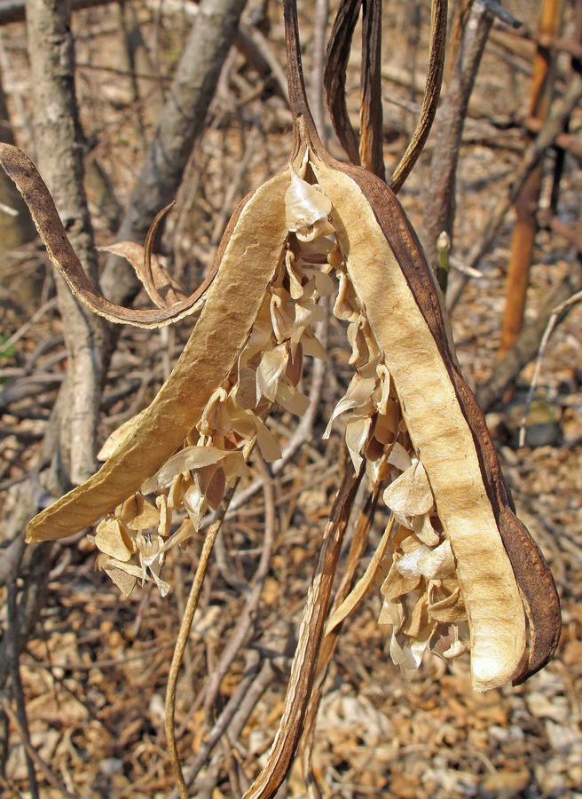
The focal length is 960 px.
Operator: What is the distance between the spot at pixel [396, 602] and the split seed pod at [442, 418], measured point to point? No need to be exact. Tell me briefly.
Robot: Roughly 0.05 metres in a straight line.
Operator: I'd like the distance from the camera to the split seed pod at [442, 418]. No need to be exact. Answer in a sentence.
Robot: The depth is 0.20 metres.
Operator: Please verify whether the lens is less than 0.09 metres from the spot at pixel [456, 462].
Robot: No.
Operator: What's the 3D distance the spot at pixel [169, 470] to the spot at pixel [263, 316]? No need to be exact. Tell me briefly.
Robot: Around 0.04 metres.
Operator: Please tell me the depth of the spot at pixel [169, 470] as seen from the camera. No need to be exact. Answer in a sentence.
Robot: Its depth is about 0.22 metres.
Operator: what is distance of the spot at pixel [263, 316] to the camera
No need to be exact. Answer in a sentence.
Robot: The depth is 0.22 metres.
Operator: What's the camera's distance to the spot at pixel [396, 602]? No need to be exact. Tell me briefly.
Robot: Roughly 0.23 metres.
